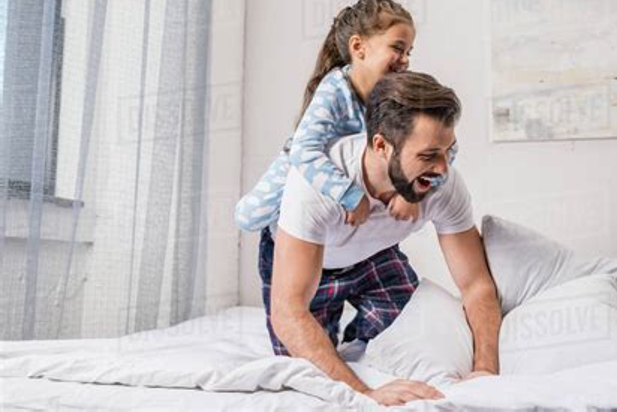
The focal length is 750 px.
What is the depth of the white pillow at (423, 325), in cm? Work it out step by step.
Opposite edges: (360, 358), (472, 357)
Real span: about 22.5 cm
Span in pixels = sqrt((472 - 360)^2 + (358 - 357)^2) = 112 px
Depth = focal length * real span / span in pixels = 750 * 22.5 / 112 = 150.7 cm
